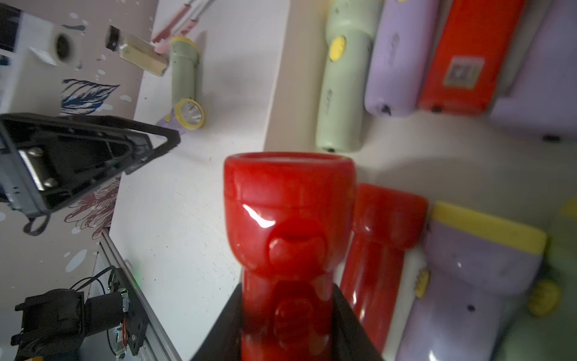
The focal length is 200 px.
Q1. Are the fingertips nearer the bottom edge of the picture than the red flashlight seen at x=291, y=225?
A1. yes

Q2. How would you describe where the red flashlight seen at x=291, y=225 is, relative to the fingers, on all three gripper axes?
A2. 0.1 cm to the right, then 5.0 cm up, then 1.5 cm back

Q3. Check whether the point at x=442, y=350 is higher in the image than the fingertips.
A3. no

